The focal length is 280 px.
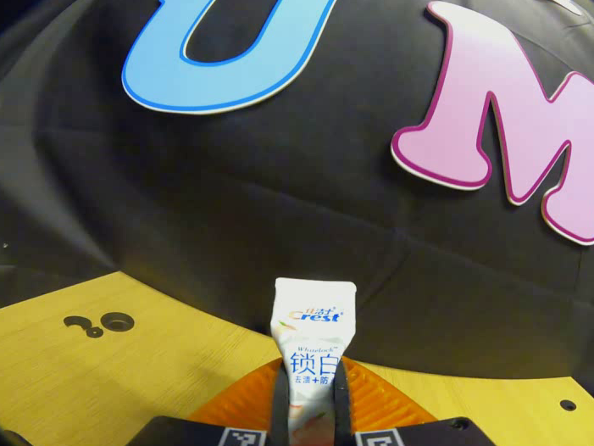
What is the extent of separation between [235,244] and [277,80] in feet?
0.74

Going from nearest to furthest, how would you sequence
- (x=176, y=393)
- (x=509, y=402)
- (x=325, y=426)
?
(x=325, y=426), (x=176, y=393), (x=509, y=402)

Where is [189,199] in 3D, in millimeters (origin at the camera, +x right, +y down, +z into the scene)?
(-139, -36, 331)

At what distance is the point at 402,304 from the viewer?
301mm

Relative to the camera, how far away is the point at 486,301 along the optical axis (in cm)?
27.3

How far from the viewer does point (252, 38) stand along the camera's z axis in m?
0.25

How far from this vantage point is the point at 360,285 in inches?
12.10

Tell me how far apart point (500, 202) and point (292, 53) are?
300 mm

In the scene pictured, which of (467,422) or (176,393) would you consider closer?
(467,422)

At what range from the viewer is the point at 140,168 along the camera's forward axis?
33.5 cm

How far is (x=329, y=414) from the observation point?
8.8 centimetres

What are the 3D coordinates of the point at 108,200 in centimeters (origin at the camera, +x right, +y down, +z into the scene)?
(-30.9, -4.7, 36.6)

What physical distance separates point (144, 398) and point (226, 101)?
1.252 ft

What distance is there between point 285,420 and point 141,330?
0.34m

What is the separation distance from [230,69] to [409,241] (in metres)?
0.31

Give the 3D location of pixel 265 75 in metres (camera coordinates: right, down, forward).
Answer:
(-0.037, -0.187, 0.262)

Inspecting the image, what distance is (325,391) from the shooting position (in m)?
0.10

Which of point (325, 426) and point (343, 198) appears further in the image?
point (343, 198)

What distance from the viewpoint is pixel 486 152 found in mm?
236

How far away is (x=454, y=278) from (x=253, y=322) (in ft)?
0.93

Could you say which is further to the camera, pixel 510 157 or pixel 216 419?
pixel 510 157

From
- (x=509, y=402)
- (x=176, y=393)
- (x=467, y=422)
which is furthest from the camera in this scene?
(x=509, y=402)

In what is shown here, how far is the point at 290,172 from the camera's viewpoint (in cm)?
29.2
